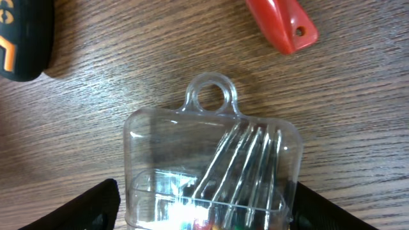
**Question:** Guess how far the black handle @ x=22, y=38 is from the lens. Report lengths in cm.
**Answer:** about 8.8 cm

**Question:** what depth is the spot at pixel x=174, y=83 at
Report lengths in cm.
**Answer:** about 9.7 cm

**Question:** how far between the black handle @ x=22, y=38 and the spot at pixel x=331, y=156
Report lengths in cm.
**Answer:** about 14.3 cm

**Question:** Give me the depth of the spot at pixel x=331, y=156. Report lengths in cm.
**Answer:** about 9.0 cm

